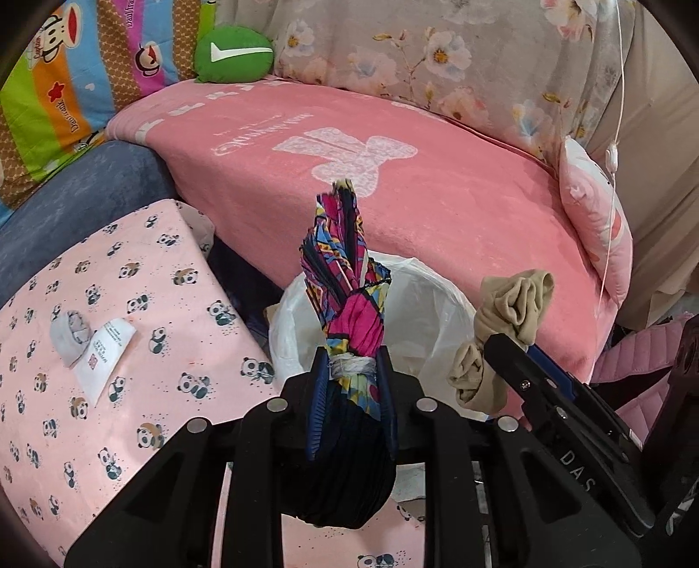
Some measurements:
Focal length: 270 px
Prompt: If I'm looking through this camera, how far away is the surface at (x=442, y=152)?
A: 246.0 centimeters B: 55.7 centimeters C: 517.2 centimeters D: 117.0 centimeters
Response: B

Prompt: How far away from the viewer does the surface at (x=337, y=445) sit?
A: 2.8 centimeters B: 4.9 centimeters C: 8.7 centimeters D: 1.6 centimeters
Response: C

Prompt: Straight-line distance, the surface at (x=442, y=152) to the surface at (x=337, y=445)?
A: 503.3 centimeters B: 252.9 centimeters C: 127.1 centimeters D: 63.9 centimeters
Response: D

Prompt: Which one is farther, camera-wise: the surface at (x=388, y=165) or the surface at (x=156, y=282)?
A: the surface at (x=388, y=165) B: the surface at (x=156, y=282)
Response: A

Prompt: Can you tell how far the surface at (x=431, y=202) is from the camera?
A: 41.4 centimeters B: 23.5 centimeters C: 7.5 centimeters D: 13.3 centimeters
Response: A

